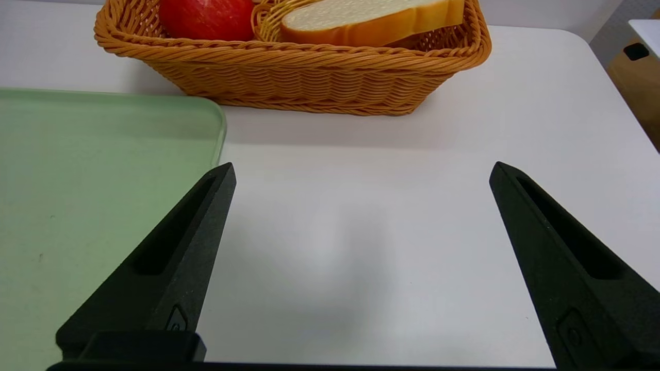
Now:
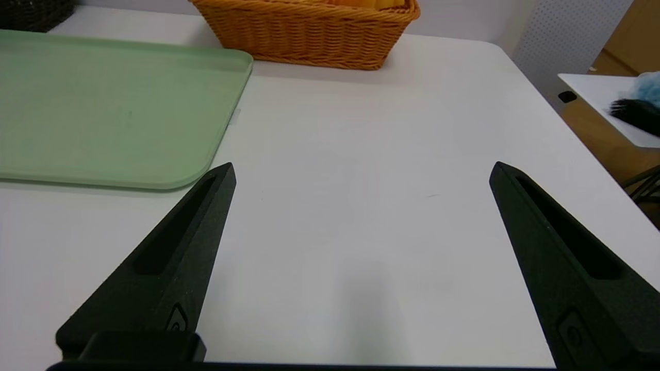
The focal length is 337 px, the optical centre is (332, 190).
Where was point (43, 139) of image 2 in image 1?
out of view
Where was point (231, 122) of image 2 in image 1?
hidden
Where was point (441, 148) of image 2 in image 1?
[513, 292]
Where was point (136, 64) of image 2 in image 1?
[57, 135]
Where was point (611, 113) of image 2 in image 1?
out of view
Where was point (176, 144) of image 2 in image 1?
hidden
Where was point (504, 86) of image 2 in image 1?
[594, 129]
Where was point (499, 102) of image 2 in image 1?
[590, 167]
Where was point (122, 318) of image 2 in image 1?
on the gripper
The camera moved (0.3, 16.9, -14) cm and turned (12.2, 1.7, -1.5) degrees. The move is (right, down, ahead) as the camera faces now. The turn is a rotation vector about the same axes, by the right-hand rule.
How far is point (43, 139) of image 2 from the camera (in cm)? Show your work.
In image 1: out of view, so can't triangulate
Depth by eye ≈ 30.7 cm
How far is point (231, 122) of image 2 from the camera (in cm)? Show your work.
In image 1: hidden, so can't triangulate
Depth by eye ≈ 36.0 cm
